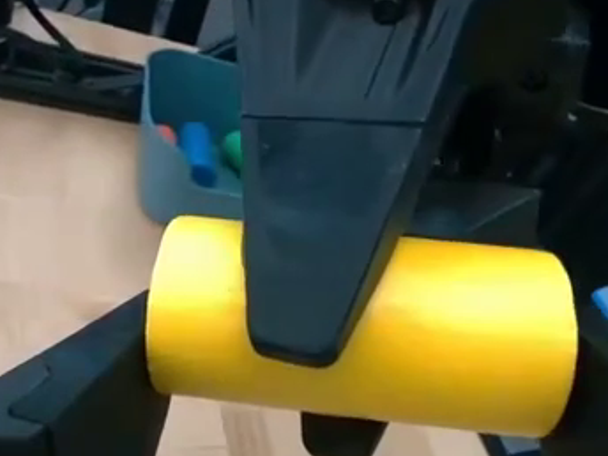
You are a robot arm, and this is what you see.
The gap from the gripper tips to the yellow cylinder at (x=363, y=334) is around 1 in.
